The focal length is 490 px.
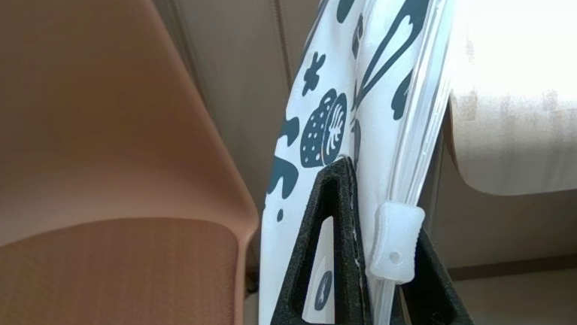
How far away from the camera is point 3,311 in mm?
567

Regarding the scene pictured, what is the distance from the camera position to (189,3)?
0.650 meters

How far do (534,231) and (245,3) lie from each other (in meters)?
0.894

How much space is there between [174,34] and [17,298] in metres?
0.386

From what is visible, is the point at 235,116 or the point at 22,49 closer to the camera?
the point at 22,49

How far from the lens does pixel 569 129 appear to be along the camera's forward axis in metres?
0.233

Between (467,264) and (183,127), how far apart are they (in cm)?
93.1

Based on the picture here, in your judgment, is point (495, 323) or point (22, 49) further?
point (495, 323)

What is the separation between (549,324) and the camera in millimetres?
1190

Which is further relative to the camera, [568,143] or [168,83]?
[168,83]

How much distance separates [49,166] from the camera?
2.208 ft

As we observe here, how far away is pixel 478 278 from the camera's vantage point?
1.284 m

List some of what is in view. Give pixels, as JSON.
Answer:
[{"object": "printed bag", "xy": [357, 65]}]

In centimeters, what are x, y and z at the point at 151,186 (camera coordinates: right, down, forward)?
(-19.2, 3.5, 69.5)

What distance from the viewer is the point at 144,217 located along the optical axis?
65.7cm

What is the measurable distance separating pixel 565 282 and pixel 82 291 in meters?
1.191

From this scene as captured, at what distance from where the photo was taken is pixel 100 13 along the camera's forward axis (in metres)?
0.541

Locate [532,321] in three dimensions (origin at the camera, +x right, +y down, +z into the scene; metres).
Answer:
(0.627, 0.409, 1.201)
